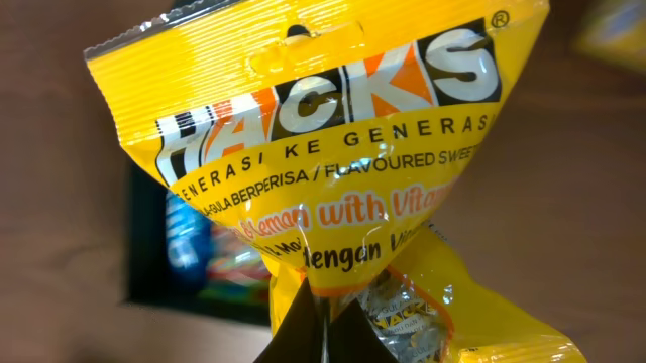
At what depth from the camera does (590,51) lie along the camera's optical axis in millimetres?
270

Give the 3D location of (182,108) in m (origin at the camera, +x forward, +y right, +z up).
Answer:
(0.091, -0.038, 0.020)

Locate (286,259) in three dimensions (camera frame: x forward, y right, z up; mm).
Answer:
(78, -8, -19)

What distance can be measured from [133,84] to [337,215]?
6.9 cm

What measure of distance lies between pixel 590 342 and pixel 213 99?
34.8 cm

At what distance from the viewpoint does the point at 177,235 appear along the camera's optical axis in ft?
1.06

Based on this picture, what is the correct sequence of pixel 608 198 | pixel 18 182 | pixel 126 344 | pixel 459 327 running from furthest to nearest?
pixel 18 182 → pixel 126 344 → pixel 608 198 → pixel 459 327

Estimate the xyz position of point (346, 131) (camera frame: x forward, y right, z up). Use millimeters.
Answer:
(79, 6, 12)

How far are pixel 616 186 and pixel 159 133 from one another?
336 mm

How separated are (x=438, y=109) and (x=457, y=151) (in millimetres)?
11

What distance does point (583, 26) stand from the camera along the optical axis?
271mm

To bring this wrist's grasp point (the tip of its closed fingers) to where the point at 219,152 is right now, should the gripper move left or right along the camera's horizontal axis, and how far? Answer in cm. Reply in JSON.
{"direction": "left", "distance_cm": 2.7}

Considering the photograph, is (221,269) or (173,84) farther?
(221,269)

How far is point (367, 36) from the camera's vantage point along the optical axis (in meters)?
0.08

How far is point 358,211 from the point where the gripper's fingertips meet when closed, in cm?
3.5

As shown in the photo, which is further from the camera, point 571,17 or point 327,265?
point 571,17

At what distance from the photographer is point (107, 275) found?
398 millimetres

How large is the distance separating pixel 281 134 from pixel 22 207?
527mm

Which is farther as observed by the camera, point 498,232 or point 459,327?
point 498,232

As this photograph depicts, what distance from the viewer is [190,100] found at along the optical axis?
90 millimetres

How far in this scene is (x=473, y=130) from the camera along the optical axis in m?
0.08

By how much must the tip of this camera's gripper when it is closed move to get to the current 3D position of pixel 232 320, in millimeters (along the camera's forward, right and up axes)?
(178, -73, -83)

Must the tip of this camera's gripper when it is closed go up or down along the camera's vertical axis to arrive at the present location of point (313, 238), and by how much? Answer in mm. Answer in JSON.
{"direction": "up", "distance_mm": 21}

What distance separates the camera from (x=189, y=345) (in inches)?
14.49

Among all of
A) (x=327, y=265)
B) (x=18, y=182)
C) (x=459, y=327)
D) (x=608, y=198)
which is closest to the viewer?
(x=327, y=265)

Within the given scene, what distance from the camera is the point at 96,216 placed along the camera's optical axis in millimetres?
402
